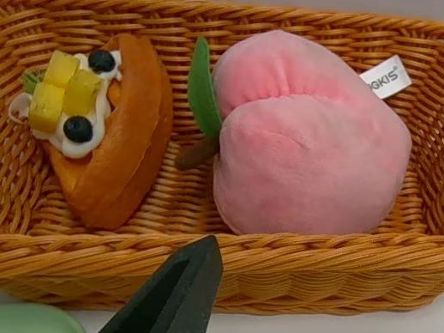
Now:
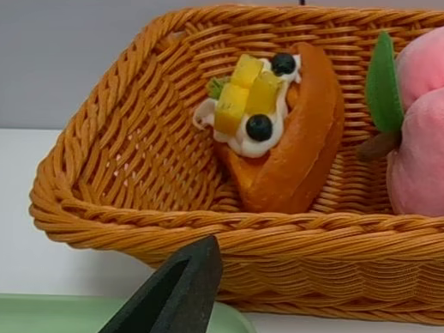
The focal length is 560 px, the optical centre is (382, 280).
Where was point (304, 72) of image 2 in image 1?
[126, 68]
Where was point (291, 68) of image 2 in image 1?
[109, 66]
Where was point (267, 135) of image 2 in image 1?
[87, 137]
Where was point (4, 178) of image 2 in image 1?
out of view
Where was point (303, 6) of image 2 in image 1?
out of view
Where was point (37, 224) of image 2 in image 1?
out of view
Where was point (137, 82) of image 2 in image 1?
out of view
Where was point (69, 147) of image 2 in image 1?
out of view
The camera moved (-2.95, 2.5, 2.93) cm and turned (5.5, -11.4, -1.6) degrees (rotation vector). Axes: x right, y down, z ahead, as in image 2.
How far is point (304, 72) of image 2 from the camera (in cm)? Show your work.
Match in image 1: (126, 68)
Lens distortion: small
Without the rotation = (126, 68) rotated by (-5.5, 11.4, 1.6) degrees = (261, 134)
Parallax in y = 134 - 72 = 62 px
Pixels from centre = 134 - 280 = -146 px
Depth = (focal length * move down - pixels from centre * move ahead) / parallax = (560 * 2.5 - (-146) * 2.93) / 62 = (1400 - (-427.78)) / 62 = 1827.78 / 62 = 29.5 cm
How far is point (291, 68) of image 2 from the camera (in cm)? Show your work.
Match in image 1: (109, 66)
Lens distortion: small
Without the rotation = (109, 66) rotated by (-5.5, 11.4, 1.6) degrees = (247, 133)
Parallax in y = 133 - 68 = 65 px
Pixels from centre = 133 - 280 = -147 px
Depth = (focal length * move down - pixels from centre * move ahead) / parallax = (560 * 2.5 - (-147) * 2.93) / 65 = (1400 - (-430.71)) / 65 = 1830.71 / 65 = 28.2 cm
